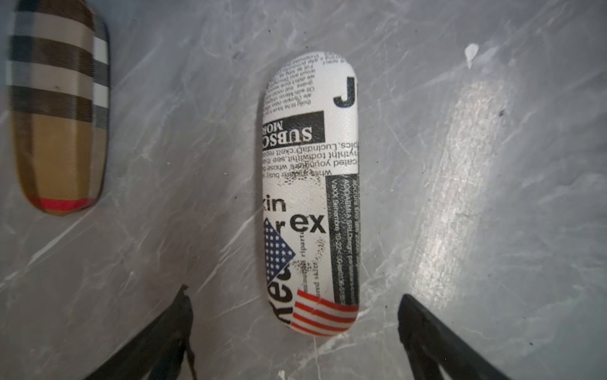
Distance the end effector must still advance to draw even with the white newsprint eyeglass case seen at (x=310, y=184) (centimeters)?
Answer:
4.3 cm.
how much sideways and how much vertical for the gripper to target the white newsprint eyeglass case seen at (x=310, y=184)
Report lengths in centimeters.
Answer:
Right by 0.7 cm; up by 3.6 cm.
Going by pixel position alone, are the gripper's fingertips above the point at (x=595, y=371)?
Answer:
Yes.
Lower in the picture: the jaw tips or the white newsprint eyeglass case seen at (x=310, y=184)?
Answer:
The jaw tips.
